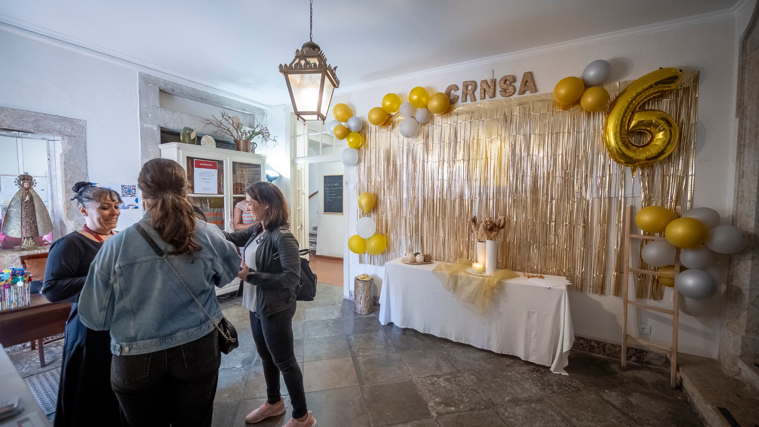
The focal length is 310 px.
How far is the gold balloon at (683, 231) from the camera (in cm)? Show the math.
Edges: (664, 232), (708, 232)
Actual size ≈ 30.8 cm
Size in the image = 708 - 664 = 44 px
Distance = focal length * actual size / size in the image = 310 * 30.8 / 44 = 217.0 cm
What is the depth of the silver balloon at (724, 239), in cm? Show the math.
Edges: (705, 242), (747, 242)
Actual size ≈ 27.8 cm
Size in the image = 747 - 705 = 42 px
Distance = focal length * actual size / size in the image = 310 * 27.8 / 42 = 205.2 cm
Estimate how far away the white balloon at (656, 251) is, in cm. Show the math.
Edges: (641, 252), (676, 252)
Actual size ≈ 27.1 cm
Size in the image = 676 - 641 = 35 px
Distance = focal length * actual size / size in the image = 310 * 27.1 / 35 = 240.0 cm
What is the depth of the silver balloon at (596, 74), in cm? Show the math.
Edges: (582, 73), (610, 73)
Actual size ≈ 23.9 cm
Size in the image = 610 - 582 = 28 px
Distance = focal length * actual size / size in the image = 310 * 23.9 / 28 = 264.6 cm
